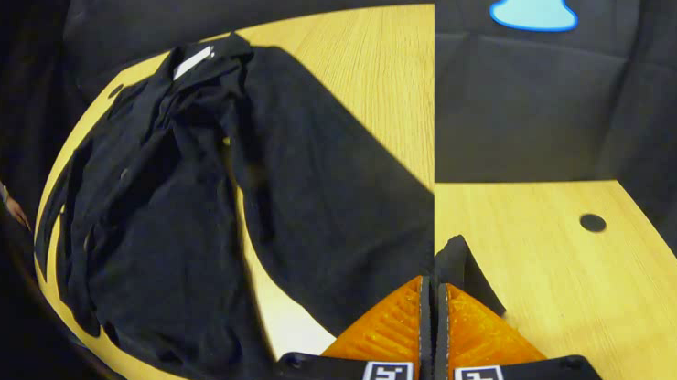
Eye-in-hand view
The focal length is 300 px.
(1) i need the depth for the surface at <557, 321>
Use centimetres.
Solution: 25.9 centimetres
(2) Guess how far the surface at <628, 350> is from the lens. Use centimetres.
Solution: 17.7 centimetres
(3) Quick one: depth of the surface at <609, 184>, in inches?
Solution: 17.3 inches
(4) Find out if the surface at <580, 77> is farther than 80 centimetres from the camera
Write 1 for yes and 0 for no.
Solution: 0
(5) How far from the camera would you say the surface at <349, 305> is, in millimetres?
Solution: 154 millimetres
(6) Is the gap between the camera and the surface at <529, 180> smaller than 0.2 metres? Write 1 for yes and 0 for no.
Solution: 0
